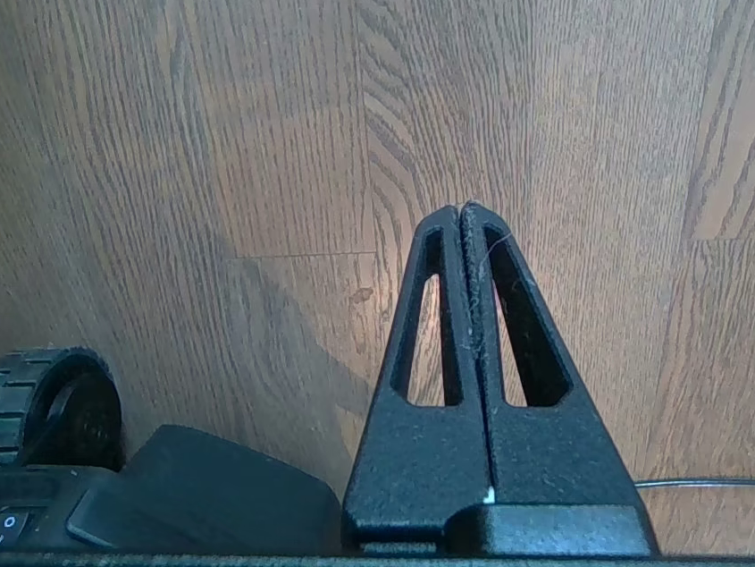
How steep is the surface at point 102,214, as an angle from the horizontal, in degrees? 0
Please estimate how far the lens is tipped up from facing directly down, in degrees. 28
